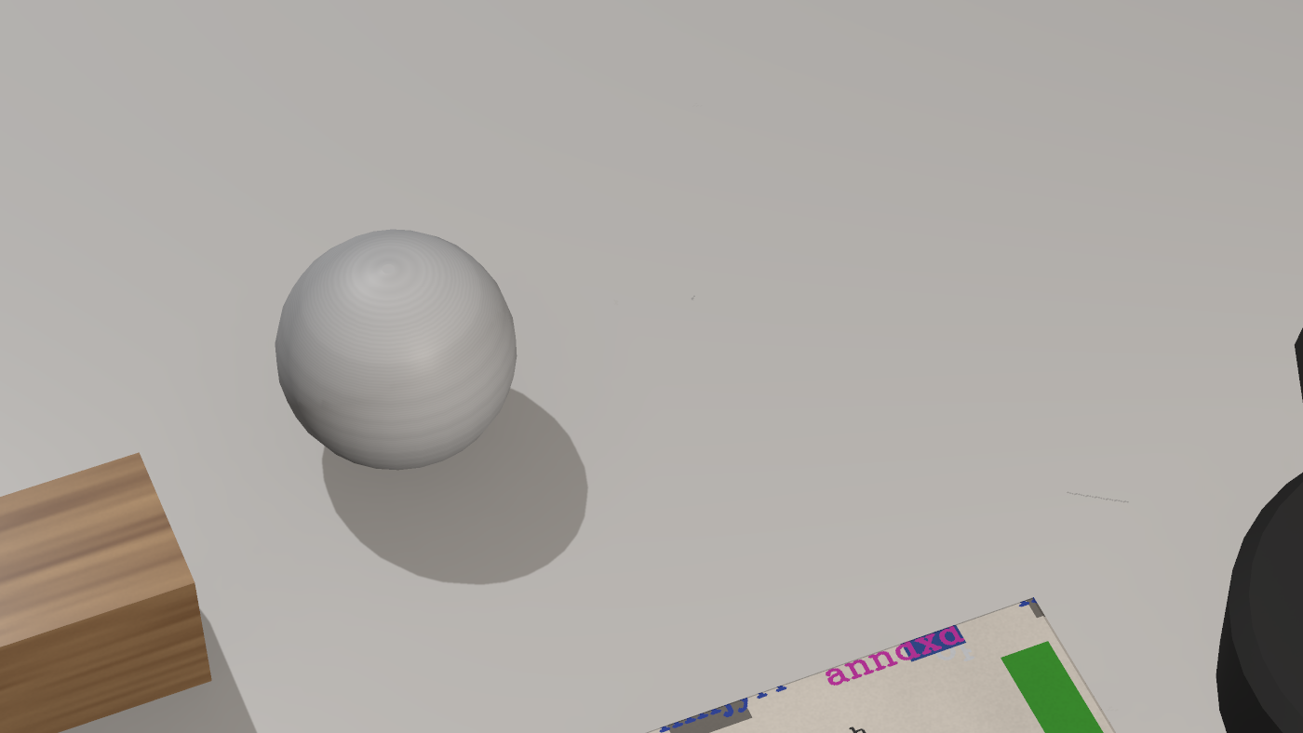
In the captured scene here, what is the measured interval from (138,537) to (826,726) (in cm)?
16.1

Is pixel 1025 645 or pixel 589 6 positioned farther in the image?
pixel 589 6

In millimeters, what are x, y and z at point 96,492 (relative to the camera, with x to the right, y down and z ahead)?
(-125, 28, 835)

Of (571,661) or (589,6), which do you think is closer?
(571,661)

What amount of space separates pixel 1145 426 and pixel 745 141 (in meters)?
0.135

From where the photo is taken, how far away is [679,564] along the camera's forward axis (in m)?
0.867

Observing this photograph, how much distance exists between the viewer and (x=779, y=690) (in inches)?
31.35

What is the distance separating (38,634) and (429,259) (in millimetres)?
126

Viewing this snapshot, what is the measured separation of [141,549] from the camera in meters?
0.825

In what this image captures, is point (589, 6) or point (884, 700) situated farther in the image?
point (589, 6)

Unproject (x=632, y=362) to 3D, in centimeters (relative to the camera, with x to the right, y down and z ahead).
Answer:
(-0.5, -0.1, 90.8)

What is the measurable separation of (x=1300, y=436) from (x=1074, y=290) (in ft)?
0.228

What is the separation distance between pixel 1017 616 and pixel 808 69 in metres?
0.215

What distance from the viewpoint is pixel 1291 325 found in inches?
35.94

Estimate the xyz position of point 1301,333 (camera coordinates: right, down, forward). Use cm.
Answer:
(12.4, -0.6, 70.6)

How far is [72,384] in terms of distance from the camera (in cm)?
90.5

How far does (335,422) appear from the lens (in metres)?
0.854

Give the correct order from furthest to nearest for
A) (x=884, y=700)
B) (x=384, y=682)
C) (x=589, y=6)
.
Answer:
(x=589, y=6) → (x=384, y=682) → (x=884, y=700)

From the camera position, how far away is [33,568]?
2.695 ft

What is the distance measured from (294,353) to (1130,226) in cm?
22.1

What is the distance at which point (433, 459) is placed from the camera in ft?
2.843

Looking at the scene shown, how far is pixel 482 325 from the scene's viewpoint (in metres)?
0.855

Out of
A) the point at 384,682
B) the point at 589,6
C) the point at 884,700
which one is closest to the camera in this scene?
the point at 884,700
